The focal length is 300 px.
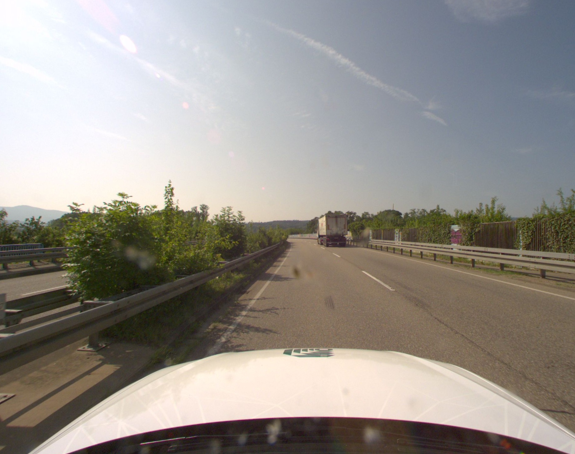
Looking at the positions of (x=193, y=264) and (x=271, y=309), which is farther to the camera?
(x=193, y=264)

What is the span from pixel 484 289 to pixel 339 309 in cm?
428

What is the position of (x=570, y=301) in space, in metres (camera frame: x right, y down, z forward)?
(6.02, 1.57, 6.07)

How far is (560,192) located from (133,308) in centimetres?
1519

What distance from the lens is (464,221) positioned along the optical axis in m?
18.5

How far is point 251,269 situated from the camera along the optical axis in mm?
12566

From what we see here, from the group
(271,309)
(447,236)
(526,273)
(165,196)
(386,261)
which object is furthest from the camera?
(447,236)

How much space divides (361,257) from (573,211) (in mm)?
10152

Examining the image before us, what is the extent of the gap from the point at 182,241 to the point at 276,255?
46.7ft

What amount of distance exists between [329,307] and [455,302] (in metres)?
2.76

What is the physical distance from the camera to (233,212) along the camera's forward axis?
12443mm

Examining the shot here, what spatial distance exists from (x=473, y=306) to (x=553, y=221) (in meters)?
9.58

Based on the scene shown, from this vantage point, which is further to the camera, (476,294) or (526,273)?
(526,273)

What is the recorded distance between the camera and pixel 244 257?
14.0 metres

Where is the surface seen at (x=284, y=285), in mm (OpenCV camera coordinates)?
(-85, 1803, 9391)

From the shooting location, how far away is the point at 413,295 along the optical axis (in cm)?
728

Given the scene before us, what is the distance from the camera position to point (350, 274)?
1121 cm

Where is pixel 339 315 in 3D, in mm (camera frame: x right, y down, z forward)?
(987, 1673, 5668)

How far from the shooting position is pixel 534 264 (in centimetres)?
903

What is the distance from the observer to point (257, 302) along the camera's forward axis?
7.13 m

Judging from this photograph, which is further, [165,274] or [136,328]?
[165,274]

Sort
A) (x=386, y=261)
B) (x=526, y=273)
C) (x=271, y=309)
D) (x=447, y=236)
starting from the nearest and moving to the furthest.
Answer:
(x=271, y=309)
(x=526, y=273)
(x=386, y=261)
(x=447, y=236)

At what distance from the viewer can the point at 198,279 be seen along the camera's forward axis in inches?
277
